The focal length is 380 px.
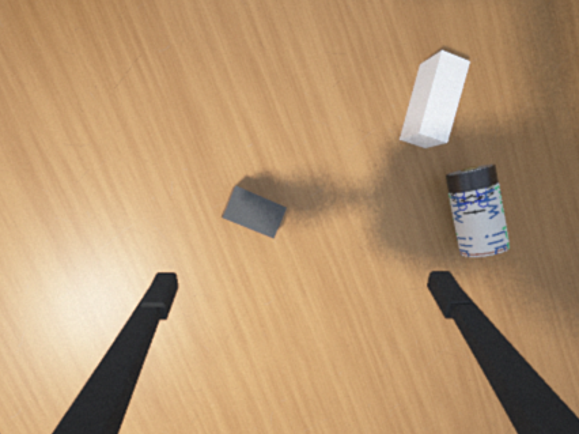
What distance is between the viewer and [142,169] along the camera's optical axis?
0.817 ft

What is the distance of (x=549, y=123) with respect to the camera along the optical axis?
0.316m

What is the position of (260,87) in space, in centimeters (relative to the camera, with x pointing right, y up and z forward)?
(-2.0, 8.6, 26.4)

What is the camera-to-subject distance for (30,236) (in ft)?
0.772

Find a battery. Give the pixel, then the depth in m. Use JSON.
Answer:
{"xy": [477, 211], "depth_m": 0.271}

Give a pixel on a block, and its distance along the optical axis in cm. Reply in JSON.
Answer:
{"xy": [253, 211], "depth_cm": 24.5}

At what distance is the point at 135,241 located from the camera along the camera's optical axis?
0.249m

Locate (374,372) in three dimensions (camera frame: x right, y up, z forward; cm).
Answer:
(6.5, -12.0, 29.1)

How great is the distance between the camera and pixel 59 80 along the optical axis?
23.7 centimetres

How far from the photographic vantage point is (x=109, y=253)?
9.68 inches

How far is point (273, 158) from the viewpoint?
0.268 metres

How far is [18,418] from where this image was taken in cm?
23.6
